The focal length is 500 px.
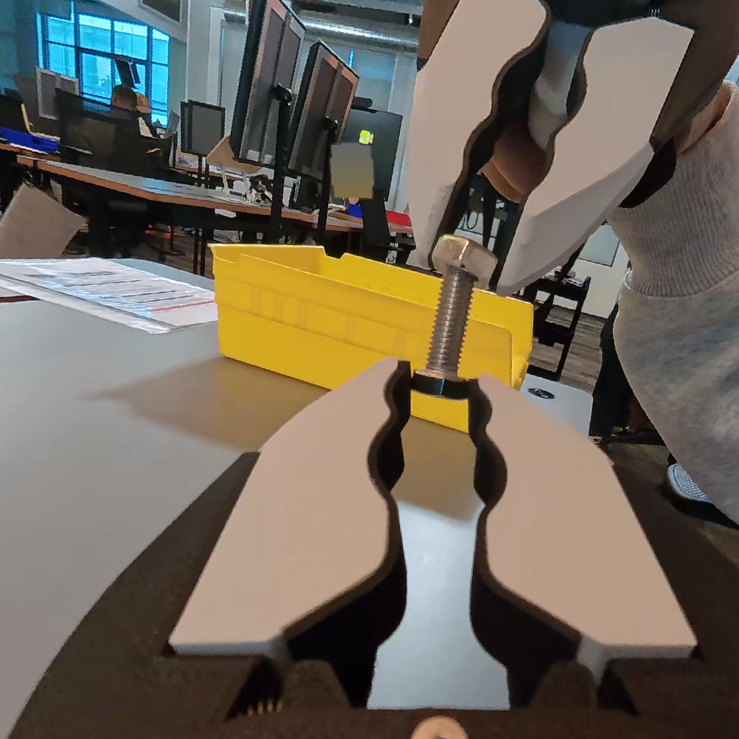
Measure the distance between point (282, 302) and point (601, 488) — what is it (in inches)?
16.10

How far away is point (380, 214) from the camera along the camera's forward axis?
12.895ft

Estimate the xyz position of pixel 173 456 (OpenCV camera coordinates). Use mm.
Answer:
(-117, 57, 333)

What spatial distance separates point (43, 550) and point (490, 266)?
0.23m

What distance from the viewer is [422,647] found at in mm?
208

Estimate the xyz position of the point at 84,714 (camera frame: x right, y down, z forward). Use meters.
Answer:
(-0.031, 0.039, 0.060)

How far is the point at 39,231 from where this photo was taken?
2.60 metres

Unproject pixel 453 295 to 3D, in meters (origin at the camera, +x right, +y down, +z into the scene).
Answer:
(0.024, -0.019, 0.132)

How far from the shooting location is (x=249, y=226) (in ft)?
9.45

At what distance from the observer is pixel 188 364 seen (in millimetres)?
489

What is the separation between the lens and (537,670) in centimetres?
6.5

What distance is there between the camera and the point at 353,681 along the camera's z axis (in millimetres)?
187

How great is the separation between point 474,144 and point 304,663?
0.13 m

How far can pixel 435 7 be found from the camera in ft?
0.51

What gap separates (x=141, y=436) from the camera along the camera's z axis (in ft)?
1.16
